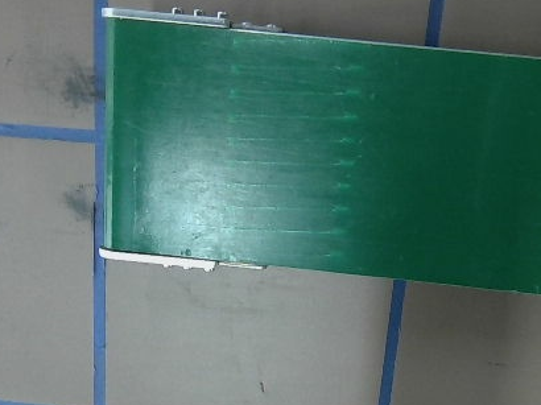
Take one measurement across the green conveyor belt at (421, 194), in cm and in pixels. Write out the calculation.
True span: about 14.6 cm
Edges: (413, 279), (435, 49)
Apparent span = sqrt((435 - 413)^2 + (279 - 49)^2) = 231 px
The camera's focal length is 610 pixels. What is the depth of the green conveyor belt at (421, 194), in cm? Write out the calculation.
Distance from the camera = focal length * true span / apparent span = 610 * 14.6 / 231 = 38.6 cm
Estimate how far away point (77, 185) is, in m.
0.48
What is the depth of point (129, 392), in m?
0.52
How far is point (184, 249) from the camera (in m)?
0.41
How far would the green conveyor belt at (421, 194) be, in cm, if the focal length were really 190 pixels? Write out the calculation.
Distance from the camera = focal length * true span / apparent span = 190 * 14.6 / 231 = 12.0 cm
